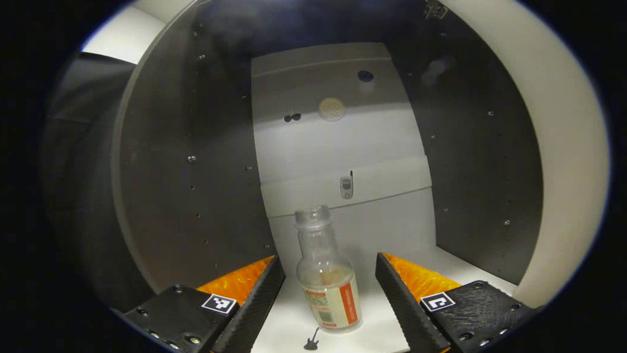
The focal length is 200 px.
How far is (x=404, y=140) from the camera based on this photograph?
36.4cm

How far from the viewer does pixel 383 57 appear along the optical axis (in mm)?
381

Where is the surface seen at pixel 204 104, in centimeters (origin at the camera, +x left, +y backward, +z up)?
(15.0, -20.9, 10.7)

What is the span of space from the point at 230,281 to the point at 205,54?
0.316 m

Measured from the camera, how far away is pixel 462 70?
164mm

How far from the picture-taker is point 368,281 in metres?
0.306

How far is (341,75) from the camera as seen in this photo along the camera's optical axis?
0.386m

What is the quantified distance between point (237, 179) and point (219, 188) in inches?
2.37

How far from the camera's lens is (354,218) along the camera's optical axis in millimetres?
362

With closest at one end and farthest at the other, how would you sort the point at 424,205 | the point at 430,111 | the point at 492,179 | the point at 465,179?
the point at 492,179
the point at 465,179
the point at 430,111
the point at 424,205

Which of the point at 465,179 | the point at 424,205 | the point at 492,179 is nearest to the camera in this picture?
the point at 492,179

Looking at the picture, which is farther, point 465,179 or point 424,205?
point 424,205

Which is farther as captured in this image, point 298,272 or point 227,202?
point 227,202

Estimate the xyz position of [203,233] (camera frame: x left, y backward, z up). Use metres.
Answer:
(0.122, -0.174, -0.071)

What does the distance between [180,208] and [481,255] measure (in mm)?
412

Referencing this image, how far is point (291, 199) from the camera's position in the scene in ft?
1.235

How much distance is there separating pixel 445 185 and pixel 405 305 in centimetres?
31.0

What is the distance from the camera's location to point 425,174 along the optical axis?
0.354 metres

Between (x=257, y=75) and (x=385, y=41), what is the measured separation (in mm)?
361

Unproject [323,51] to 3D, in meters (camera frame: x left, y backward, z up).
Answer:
(-0.017, -0.395, 0.366)

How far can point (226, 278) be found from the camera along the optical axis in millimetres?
99

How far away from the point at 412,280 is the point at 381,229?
0.282 m

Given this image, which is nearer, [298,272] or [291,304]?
[298,272]
